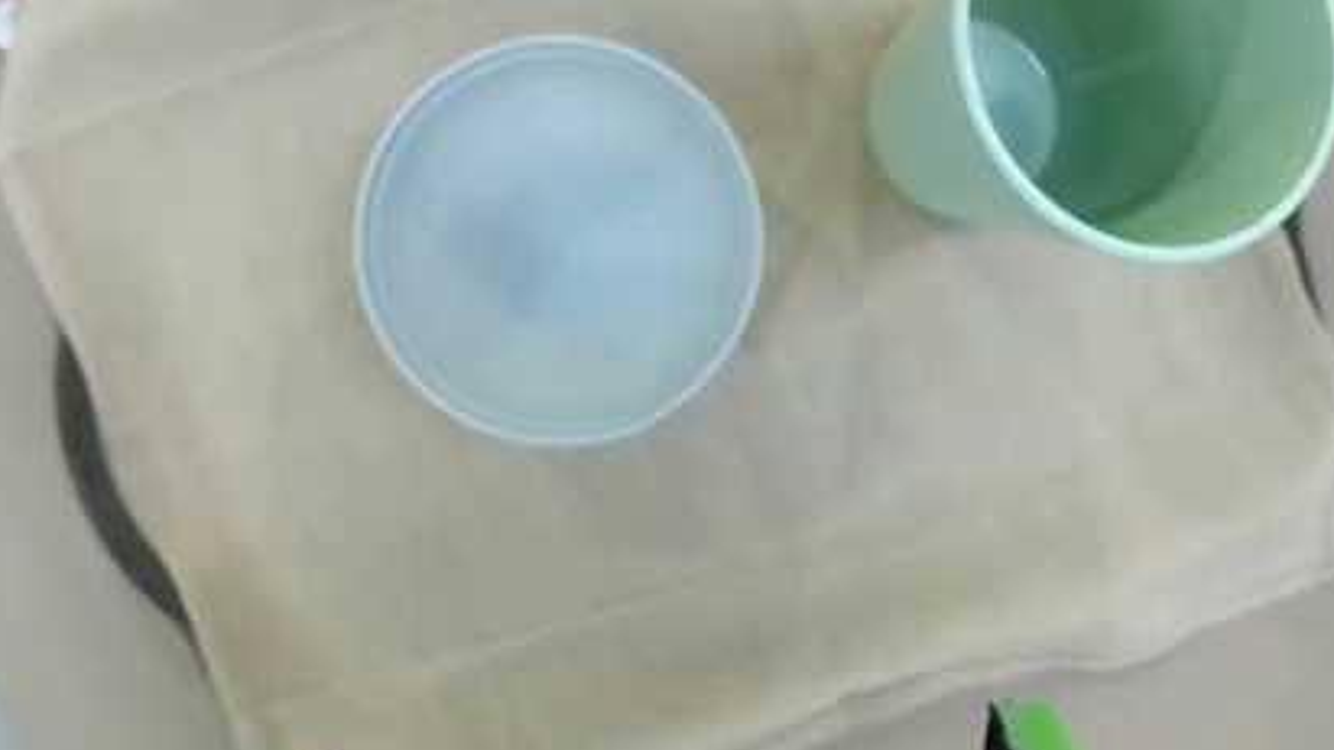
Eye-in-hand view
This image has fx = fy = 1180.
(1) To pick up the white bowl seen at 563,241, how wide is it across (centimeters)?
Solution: 12.0 centimeters.
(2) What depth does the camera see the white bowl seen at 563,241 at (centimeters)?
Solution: 35.1 centimeters.
